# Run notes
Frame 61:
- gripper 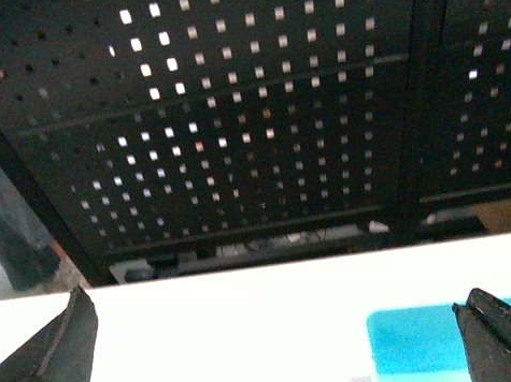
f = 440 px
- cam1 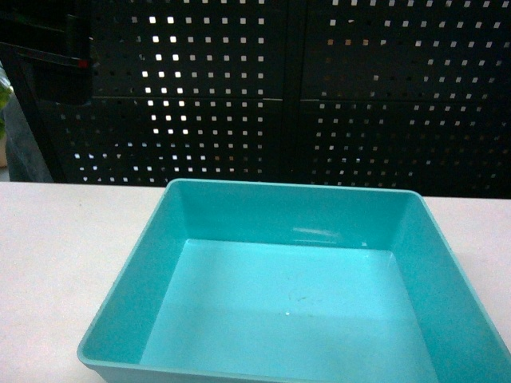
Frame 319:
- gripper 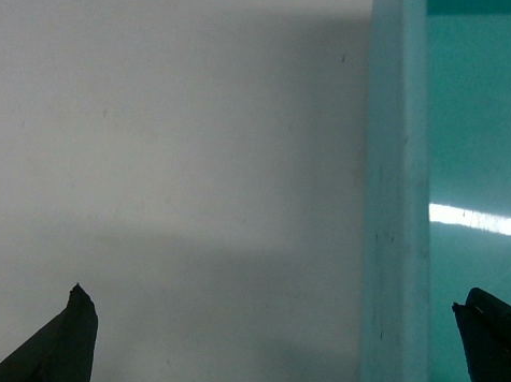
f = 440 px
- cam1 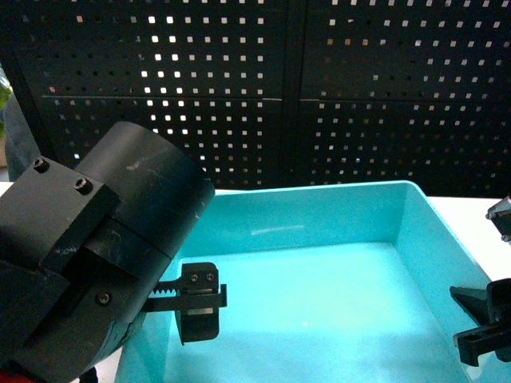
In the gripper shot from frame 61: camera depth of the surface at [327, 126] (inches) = 26.7
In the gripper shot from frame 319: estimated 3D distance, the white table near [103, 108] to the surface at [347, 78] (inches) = 4.0
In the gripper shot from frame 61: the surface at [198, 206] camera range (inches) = 30.0
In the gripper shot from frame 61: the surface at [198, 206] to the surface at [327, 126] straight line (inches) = 10.2
